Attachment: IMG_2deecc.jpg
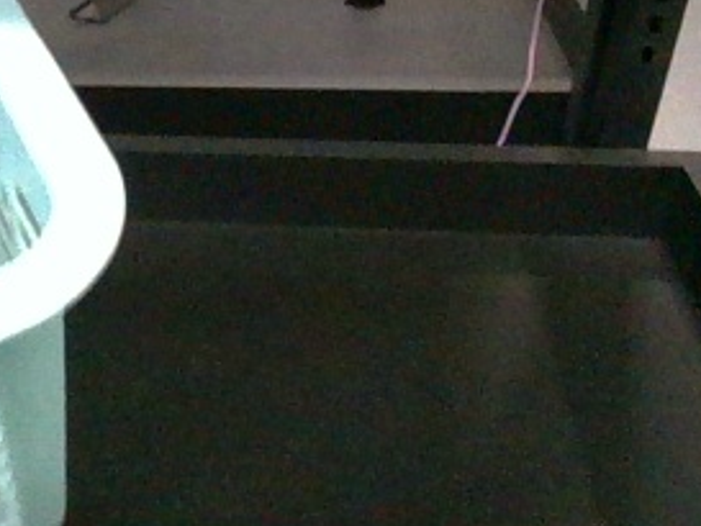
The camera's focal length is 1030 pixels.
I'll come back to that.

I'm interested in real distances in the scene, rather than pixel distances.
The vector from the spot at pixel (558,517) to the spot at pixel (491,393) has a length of 11.3 centimetres.
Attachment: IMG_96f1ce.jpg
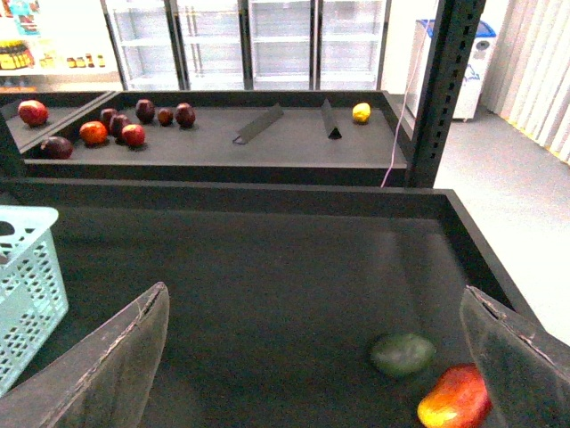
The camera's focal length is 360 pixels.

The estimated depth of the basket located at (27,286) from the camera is 50.7 centimetres.
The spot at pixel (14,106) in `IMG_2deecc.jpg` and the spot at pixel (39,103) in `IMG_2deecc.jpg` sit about 0.7 centimetres from each other.
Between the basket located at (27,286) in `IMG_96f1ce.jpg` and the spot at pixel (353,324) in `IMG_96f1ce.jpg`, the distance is 50.3 centimetres.
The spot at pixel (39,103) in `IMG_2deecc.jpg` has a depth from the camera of 25.4 centimetres.
